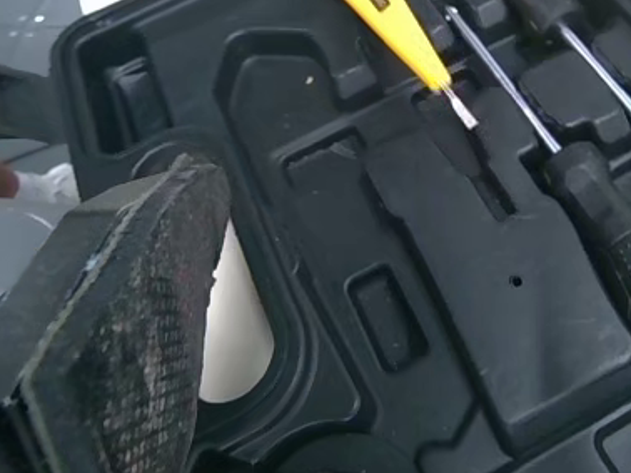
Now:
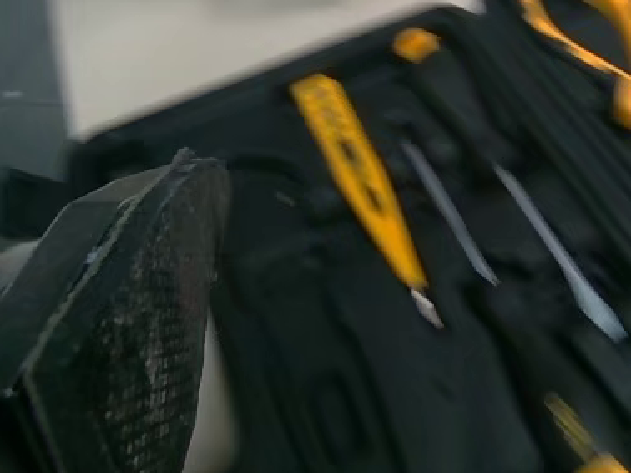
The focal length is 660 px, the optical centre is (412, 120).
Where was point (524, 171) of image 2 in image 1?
[591, 26]
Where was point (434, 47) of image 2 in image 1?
out of view
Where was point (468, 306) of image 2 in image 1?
[535, 183]
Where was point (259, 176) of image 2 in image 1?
[276, 56]
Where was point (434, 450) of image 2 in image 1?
[508, 349]
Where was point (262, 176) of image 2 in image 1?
[280, 56]
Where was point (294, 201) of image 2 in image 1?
[319, 80]
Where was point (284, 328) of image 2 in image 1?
[318, 221]
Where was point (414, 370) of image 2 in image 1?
[476, 259]
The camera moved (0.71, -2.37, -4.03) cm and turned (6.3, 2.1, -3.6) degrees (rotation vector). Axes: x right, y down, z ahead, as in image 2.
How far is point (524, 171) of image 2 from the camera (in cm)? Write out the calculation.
In image 1: (591, 26)
Lens distortion: small
With the camera's turn undone = (591, 26) rotated by (-6.3, -2.1, 3.6) degrees = (567, 110)
Parallax in y = 110 − 171 = -61 px
Pixels from centre = 110 − 120 = -10 px
Depth = (focal length × move down − pixels from centre × move ahead) ÷ parallax = (660 × (-2.37) − (-10) × (-4.03)) ÷ (-61) = (-1564.2 − 40.3) ÷ (-61) = -1604.5 ÷ (-61) = 26.3 cm
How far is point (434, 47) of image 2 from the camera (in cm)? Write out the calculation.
In image 1: out of view, so can't triangulate
Depth ≈ 30.3 cm
